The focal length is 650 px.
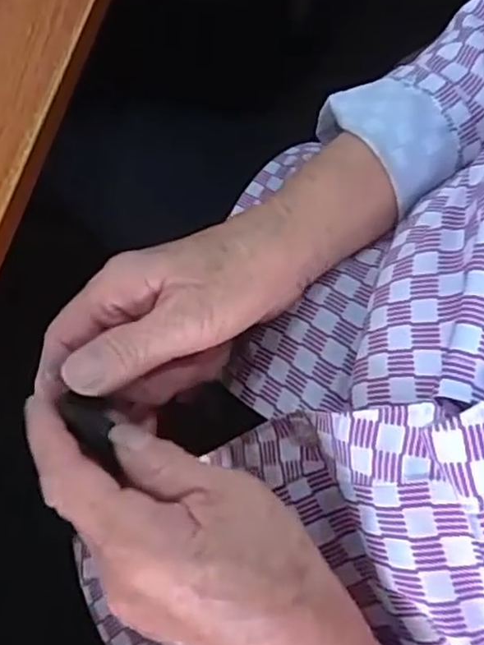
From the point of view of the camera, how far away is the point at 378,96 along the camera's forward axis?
0.32 meters

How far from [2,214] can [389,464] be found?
232mm

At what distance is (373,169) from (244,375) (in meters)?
0.12

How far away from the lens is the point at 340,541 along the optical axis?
0.31m

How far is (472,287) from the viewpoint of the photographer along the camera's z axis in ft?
0.80

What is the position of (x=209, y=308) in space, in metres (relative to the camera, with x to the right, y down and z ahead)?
(-0.015, -0.008, 0.272)

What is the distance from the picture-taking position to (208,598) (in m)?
0.24

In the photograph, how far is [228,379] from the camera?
341 millimetres

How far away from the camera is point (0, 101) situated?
357mm

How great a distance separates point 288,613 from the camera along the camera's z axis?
0.25m

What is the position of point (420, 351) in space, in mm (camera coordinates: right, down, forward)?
(68, 8, 269)

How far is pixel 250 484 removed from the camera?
265mm

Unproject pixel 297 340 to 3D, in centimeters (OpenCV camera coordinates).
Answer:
(2.5, 0.6, 31.9)

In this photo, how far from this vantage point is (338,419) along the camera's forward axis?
0.904 feet
